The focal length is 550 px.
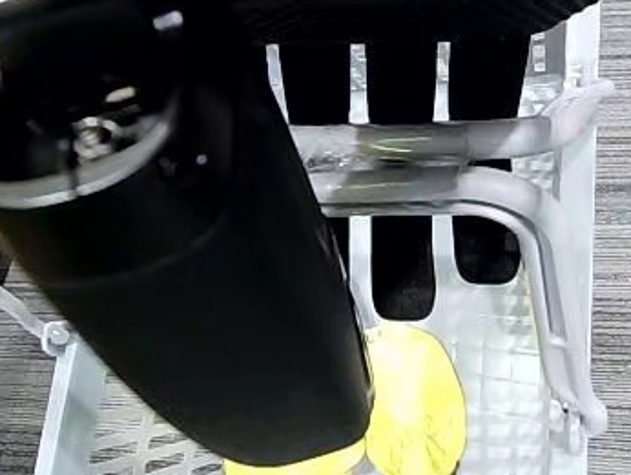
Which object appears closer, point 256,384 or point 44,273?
point 44,273

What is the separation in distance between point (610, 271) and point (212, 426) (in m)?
0.631

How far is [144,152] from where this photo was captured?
5.8 centimetres

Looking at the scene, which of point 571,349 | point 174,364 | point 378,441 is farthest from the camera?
point 378,441

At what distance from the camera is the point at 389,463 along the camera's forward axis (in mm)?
380

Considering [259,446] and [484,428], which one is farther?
[484,428]

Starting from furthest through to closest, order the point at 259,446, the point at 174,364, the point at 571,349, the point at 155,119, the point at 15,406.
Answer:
the point at 15,406 → the point at 571,349 → the point at 259,446 → the point at 174,364 → the point at 155,119

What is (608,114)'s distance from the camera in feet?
2.330

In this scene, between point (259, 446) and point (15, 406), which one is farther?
point (15, 406)

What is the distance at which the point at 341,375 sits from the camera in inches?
3.97

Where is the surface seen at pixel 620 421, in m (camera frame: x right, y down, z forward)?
(0.313, 0.187, 0.550)

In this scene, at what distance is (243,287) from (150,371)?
0.070 feet

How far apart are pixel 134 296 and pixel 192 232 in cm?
1.2

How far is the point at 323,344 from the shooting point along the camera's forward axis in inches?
3.61

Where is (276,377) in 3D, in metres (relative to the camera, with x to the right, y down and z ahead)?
(-0.006, 0.023, 0.092)

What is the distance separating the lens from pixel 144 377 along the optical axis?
84mm

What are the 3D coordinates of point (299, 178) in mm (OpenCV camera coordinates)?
(-2, -8, 77)

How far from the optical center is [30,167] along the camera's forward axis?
6.4cm

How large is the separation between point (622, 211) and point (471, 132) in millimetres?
654

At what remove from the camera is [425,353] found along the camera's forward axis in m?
0.406

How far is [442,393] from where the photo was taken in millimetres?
405

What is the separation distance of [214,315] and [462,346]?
1.347ft

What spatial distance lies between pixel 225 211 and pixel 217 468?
1.208 feet
